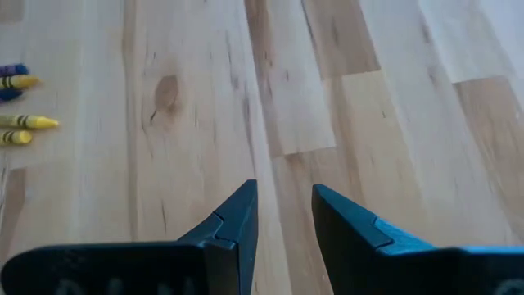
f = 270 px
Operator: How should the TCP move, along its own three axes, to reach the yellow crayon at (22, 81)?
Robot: left by 190 mm, up by 33 mm and forward by 102 mm
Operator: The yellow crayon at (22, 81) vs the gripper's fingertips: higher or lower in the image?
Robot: higher
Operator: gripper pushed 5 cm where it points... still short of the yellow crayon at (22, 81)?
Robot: yes
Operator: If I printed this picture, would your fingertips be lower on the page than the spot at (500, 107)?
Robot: yes
